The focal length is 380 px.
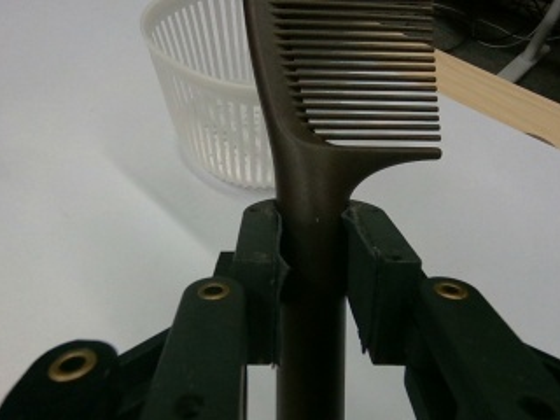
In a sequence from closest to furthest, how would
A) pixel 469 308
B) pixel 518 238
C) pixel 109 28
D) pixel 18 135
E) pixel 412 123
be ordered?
1. pixel 469 308
2. pixel 412 123
3. pixel 518 238
4. pixel 18 135
5. pixel 109 28

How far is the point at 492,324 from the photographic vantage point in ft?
0.20

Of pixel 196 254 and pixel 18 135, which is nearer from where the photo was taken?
pixel 196 254

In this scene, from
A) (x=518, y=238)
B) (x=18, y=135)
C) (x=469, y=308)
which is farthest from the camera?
(x=18, y=135)

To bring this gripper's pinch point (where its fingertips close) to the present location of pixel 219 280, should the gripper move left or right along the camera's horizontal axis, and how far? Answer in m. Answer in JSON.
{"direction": "left", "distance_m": 0.020}

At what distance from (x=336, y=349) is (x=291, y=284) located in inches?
0.72

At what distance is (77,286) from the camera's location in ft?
0.76

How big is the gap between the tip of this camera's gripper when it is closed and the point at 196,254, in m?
0.15

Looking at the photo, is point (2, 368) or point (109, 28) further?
point (109, 28)

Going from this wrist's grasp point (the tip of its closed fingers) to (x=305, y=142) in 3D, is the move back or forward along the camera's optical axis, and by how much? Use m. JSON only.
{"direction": "back", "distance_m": 0.032}

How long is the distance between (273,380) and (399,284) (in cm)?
15.5

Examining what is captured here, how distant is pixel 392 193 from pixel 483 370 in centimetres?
23.3

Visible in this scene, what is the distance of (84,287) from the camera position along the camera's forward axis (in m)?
0.23

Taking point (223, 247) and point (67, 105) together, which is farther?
point (67, 105)

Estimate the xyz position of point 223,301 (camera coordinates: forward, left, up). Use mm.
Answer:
(66, 10, -16)

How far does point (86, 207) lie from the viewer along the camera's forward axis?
0.27m

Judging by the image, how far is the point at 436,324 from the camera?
61 mm

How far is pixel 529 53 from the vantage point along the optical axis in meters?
1.39

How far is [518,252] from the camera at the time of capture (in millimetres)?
248

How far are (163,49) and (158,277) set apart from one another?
0.519 ft

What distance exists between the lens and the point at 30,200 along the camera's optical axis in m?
0.27

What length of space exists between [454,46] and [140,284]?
5.386 ft

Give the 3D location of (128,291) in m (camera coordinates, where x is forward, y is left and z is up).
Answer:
(0.231, 0.093, -0.050)

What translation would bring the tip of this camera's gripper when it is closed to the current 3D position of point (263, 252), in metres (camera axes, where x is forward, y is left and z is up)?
(-0.039, 0.012, 0.000)

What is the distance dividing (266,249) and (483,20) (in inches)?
76.02

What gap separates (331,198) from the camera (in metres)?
0.08

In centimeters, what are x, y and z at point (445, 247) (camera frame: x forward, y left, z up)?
(25.0, -10.9, -2.5)
